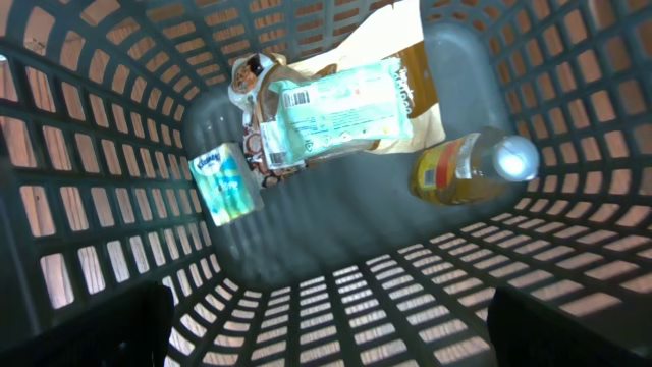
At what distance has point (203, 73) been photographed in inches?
12.92

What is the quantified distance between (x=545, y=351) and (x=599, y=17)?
0.294 meters

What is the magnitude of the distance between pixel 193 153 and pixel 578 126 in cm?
38.1

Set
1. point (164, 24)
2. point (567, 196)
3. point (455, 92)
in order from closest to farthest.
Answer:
point (164, 24) → point (567, 196) → point (455, 92)

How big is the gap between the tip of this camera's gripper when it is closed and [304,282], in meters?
0.262

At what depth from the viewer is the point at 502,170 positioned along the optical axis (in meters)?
0.216

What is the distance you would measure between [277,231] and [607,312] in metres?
0.282

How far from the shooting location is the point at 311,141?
31.7cm

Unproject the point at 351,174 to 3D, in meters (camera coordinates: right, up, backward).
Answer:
(0.028, 0.011, -0.374)

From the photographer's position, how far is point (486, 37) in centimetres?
36.6

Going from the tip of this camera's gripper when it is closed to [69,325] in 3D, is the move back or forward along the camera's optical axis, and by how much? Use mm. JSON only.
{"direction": "back", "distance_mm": 29}

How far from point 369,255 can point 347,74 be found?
191 millimetres

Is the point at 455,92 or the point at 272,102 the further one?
the point at 455,92

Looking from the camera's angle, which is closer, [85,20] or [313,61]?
[85,20]

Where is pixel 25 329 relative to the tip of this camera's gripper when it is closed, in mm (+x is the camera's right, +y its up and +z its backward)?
(-127, -28, -45)

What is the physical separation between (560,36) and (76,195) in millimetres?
386

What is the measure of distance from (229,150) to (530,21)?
1.035 feet

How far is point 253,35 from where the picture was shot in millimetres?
296

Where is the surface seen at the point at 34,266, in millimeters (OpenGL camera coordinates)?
(-135, -38, -151)

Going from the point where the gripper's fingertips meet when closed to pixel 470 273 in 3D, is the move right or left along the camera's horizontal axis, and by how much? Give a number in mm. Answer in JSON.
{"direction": "right", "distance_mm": 110}

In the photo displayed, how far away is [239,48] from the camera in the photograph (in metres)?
0.309

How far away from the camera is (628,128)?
0.257 meters

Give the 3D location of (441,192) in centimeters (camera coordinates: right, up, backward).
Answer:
(10.2, -0.7, -29.3)

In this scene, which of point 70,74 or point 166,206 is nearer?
point 70,74

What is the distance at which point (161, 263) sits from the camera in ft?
0.818

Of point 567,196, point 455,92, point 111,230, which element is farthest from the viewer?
point 455,92

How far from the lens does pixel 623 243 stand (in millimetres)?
221
